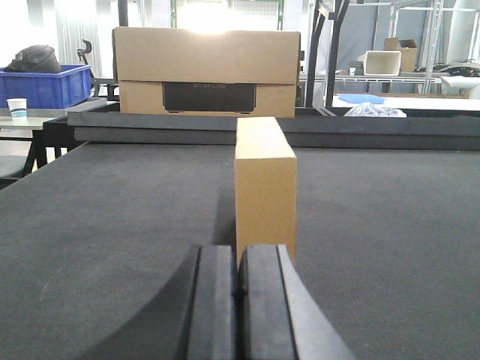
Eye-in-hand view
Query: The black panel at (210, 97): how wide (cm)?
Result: The black panel at (210, 97): about 7.2 cm.
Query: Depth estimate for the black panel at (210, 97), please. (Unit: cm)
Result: 100.3 cm or so.
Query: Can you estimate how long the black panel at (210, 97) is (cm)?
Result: It's about 24.7 cm long.
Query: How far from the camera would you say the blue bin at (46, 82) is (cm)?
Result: 158.2 cm or so.
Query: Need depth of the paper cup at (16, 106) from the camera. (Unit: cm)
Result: Roughly 146.1 cm from the viewpoint.
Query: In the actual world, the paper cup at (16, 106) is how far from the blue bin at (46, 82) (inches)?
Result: It's about 7.2 in.
